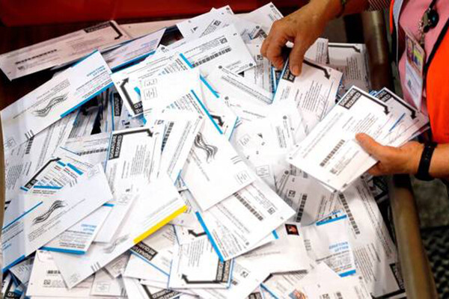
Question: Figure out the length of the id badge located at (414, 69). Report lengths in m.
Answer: The maximum extent of the id badge located at (414, 69) is roughly 0.115 metres.

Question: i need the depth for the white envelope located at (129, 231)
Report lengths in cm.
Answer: The camera sees the white envelope located at (129, 231) at a depth of 125.3 centimetres.

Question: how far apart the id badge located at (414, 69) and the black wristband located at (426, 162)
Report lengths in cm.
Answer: Taking depth into account, the id badge located at (414, 69) and the black wristband located at (426, 162) are 15.0 centimetres apart.

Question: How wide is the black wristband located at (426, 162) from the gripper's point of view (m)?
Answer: The width of the black wristband located at (426, 162) is 0.016 metres.

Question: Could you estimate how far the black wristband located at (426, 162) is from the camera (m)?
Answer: The camera sees the black wristband located at (426, 162) at a depth of 1.195 metres.

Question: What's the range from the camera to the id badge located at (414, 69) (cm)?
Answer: Measured from the camera, the id badge located at (414, 69) is 123.2 centimetres away.

